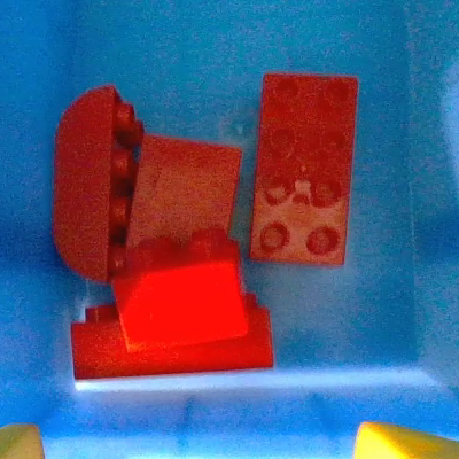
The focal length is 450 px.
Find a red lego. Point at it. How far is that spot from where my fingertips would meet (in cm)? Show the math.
Where the fingertips would meet: pixel (197, 446), depth ≈ 9.3 cm
Red lego: pixel (308, 111), depth ≈ 14.5 cm
Forward = object depth - fingertip depth = 14.5 - 9.3 = 5.2 cm
Right of the fingertips ≈ 3.7 cm
Down from the fingertips ≈ -8.9 cm
Distance = √(forward² + right² + down²) = √(5.2² + 3.7² + (-8.9)²) = 11.0 cm
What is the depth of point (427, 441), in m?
0.079
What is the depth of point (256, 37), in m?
0.168
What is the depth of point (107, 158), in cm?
14.1
